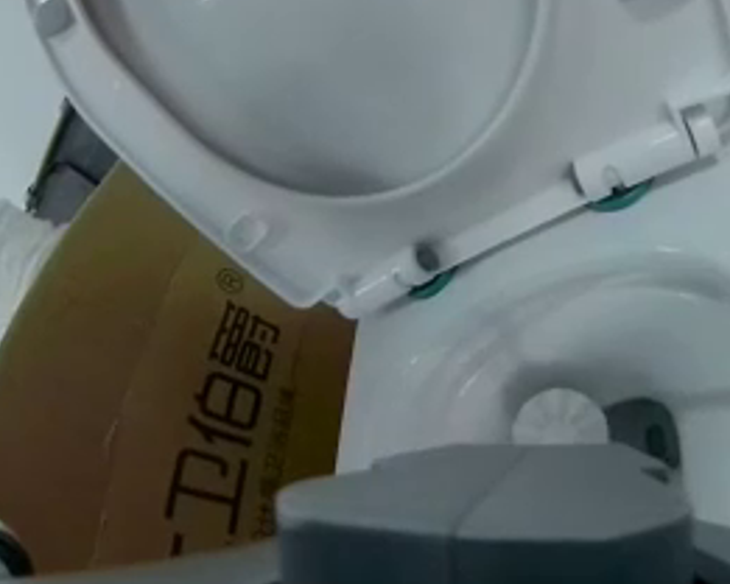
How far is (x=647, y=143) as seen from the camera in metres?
0.191

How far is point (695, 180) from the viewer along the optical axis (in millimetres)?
196

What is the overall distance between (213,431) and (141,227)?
233 millimetres

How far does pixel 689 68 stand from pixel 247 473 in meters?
0.518

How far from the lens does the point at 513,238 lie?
28.7 centimetres

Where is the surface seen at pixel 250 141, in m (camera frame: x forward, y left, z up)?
(0.278, 0.077, 0.095)

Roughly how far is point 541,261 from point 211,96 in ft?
0.784

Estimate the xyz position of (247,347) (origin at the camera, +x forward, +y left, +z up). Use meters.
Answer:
(0.521, 0.140, -0.065)

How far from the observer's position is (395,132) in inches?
9.90

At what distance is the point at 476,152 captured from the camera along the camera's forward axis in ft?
0.735

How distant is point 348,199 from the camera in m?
0.276

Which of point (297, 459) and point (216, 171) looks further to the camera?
point (297, 459)

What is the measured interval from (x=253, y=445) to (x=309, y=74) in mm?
384

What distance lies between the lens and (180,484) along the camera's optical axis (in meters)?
0.407

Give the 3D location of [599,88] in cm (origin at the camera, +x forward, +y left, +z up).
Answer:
(18.3, -11.4, 11.0)

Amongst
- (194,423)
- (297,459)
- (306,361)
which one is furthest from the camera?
(306,361)

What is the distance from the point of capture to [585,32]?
164 mm

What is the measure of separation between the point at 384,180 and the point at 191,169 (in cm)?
13.2

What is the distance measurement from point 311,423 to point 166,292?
0.740ft

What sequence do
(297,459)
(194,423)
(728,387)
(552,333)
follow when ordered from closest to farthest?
(728,387) < (552,333) < (194,423) < (297,459)

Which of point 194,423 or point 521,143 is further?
point 194,423

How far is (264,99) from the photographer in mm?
257
